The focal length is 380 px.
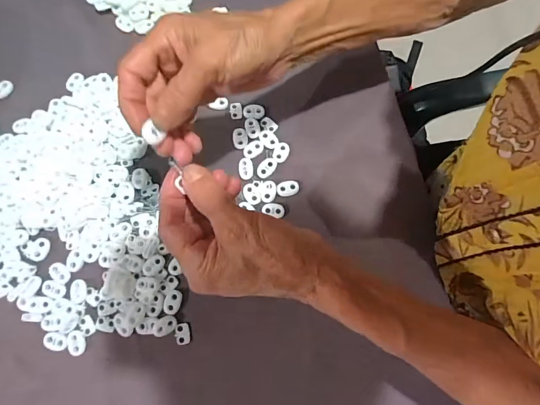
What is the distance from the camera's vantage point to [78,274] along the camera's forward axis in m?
0.364

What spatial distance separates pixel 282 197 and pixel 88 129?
0.208m

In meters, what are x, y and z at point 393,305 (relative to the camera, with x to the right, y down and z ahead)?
(0.081, 0.067, 0.246)

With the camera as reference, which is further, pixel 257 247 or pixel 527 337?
pixel 527 337

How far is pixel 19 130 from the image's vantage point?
1.280ft

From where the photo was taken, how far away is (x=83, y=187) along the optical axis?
14.52 inches

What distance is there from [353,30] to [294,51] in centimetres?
5.5

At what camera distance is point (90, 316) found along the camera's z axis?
1.172ft

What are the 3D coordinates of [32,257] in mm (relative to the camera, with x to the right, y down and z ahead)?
(-228, 53, 364)

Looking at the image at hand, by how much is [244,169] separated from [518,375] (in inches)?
10.78

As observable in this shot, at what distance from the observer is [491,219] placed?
0.298 meters

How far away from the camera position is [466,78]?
419 millimetres

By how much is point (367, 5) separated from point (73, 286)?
352 mm

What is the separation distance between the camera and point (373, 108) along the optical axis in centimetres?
39.3

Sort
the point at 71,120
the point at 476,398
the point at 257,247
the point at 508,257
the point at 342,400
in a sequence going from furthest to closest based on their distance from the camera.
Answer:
1. the point at 71,120
2. the point at 342,400
3. the point at 508,257
4. the point at 476,398
5. the point at 257,247

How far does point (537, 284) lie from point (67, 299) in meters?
0.389

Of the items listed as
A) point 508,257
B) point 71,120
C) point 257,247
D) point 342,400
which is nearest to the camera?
point 257,247

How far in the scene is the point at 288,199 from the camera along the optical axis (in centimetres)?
38.1

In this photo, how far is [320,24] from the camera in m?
0.266

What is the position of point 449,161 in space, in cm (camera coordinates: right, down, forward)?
(19.8, -4.5, 41.1)

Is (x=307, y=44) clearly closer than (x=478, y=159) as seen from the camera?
Yes

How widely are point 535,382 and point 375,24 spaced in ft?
0.904

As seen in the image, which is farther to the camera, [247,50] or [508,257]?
[508,257]
